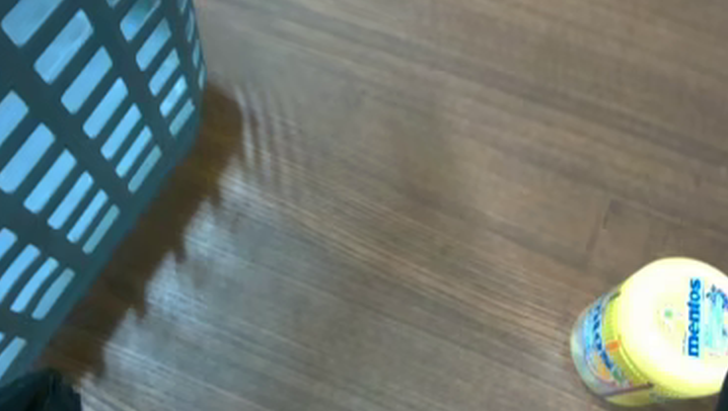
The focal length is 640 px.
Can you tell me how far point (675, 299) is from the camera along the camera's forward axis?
0.26 m

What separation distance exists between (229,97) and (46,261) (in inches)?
6.36

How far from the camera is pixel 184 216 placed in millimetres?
377

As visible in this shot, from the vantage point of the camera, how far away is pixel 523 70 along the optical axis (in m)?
0.41

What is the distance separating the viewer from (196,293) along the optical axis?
361 millimetres

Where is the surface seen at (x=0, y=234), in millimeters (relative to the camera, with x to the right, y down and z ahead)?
(-133, 10, 241)

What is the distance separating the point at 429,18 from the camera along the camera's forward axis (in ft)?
1.40

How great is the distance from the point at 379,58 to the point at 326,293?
0.16 meters

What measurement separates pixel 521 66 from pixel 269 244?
0.20 meters

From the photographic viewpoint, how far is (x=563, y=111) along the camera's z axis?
401 mm

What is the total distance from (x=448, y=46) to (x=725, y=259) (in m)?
0.21

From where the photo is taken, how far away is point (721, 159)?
1.273ft

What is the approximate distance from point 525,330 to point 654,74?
7.72 inches

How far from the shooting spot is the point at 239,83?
0.41 metres

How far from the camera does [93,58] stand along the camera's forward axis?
0.784 ft

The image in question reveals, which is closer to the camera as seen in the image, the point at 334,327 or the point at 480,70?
the point at 334,327

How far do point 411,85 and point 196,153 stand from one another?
5.52 inches

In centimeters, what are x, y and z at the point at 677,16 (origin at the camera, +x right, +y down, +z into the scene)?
(21.9, -13.1, 42.7)

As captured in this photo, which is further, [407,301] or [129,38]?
[407,301]

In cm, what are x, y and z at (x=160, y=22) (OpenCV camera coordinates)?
(-8.6, -7.8, 27.2)

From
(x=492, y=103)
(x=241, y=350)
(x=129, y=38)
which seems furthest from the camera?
(x=492, y=103)

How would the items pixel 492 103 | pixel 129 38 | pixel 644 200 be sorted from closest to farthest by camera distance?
pixel 129 38, pixel 644 200, pixel 492 103
